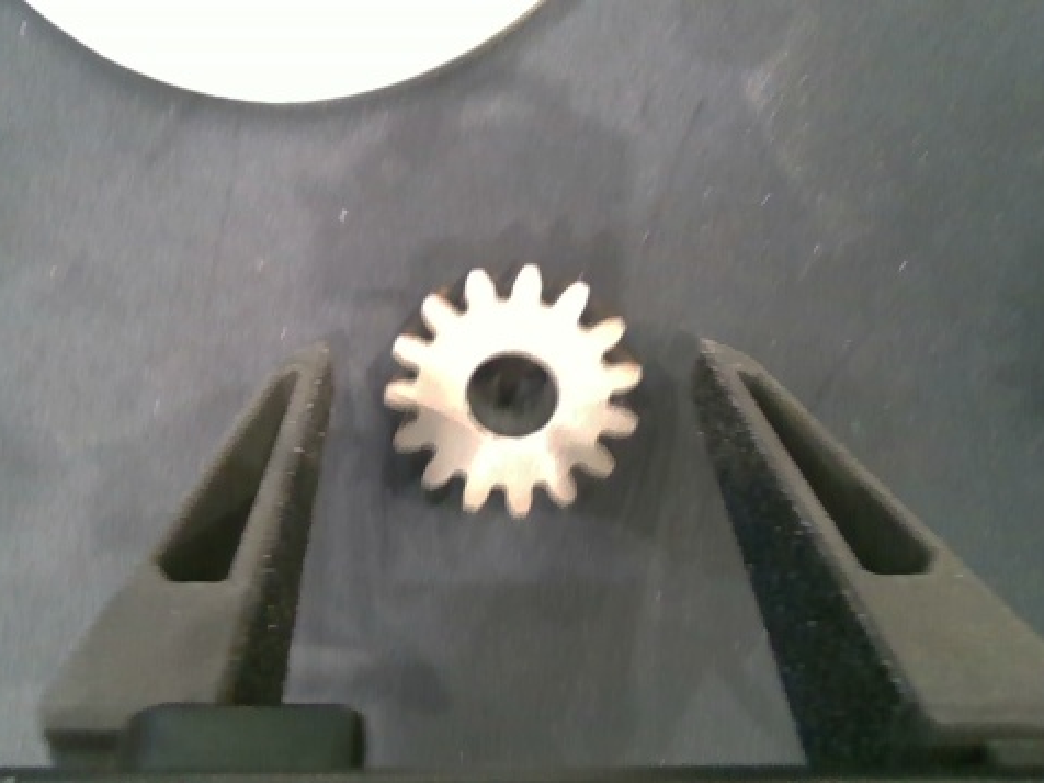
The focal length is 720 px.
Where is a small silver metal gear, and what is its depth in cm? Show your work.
Location: (520, 332)
Edges: (499, 487), (530, 264)
Span in pixels = sqrt((530 - 499)^2 + (487 - 264)^2) = 225 px
Real span: about 3.9 cm
Distance = focal length * real span / span in pixels = 720 * 3.9 / 225 = 12.5 cm
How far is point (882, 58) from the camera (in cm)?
12.2
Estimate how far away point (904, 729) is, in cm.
6.4
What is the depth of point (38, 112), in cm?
13.5
